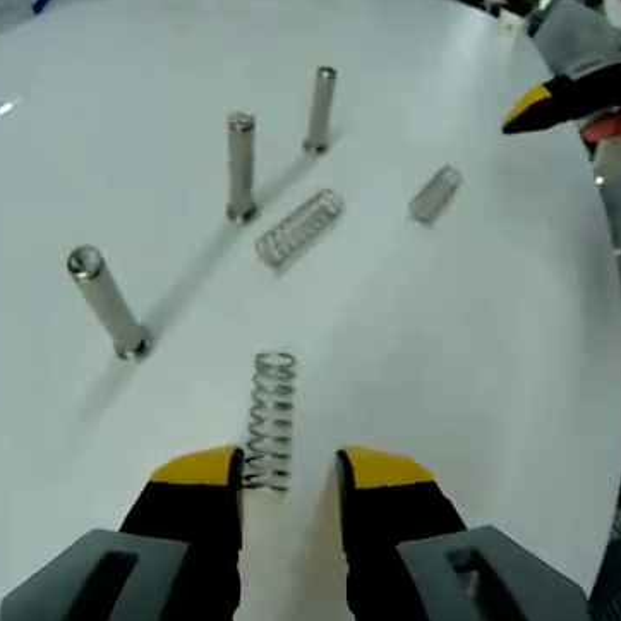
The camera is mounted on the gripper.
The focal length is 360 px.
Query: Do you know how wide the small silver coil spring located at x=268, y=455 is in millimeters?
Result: About 16 mm
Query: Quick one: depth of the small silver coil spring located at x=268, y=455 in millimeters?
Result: About 122 mm
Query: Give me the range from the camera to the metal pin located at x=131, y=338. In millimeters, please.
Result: About 129 mm
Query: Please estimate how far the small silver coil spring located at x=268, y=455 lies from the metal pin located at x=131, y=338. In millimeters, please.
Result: About 67 mm
